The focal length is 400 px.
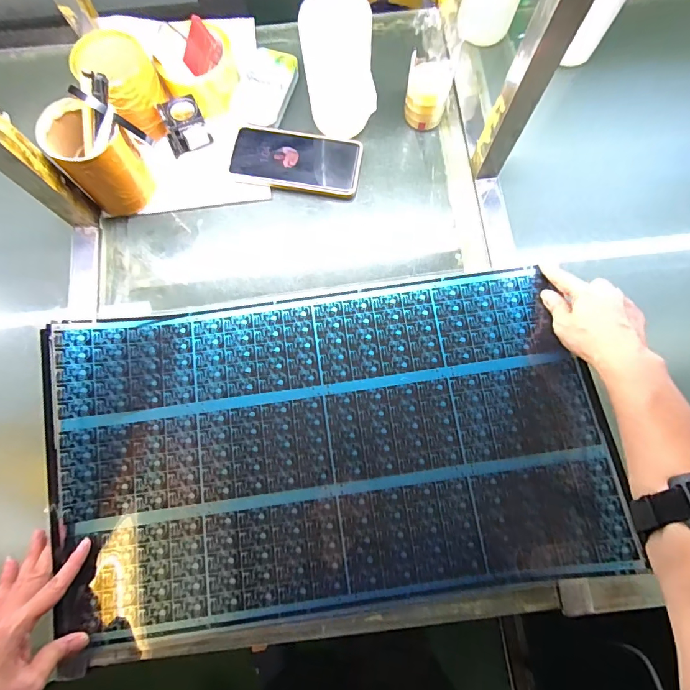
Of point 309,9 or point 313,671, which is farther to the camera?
point 313,671

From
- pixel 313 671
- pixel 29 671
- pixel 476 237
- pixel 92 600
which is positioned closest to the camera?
pixel 29 671

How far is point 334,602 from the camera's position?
0.402m

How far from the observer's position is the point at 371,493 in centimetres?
42.4

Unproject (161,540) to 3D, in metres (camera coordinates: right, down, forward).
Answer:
(-0.190, 0.203, 0.416)

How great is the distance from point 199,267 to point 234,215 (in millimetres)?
79

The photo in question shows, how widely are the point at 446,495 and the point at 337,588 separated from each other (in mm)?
146

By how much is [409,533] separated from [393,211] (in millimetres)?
374

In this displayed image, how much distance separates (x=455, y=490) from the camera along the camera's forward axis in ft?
1.395

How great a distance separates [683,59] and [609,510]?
655 millimetres

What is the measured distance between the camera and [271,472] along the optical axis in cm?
43.0

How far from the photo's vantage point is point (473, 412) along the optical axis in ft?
1.452

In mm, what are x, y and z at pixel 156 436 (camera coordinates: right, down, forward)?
(-207, 100, 441)

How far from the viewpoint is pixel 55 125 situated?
428mm

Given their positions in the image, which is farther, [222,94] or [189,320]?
[222,94]

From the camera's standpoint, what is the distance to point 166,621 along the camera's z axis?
1.316ft

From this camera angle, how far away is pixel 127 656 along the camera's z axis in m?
0.404

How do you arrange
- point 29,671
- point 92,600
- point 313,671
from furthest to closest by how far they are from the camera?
point 313,671 > point 92,600 > point 29,671

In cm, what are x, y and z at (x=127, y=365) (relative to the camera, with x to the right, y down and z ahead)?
(-24.5, 2.3, 45.1)

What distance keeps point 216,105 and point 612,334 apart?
0.534m

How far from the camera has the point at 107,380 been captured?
1.458ft

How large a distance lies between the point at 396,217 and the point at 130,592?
1.661 feet

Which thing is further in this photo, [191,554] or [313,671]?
[313,671]
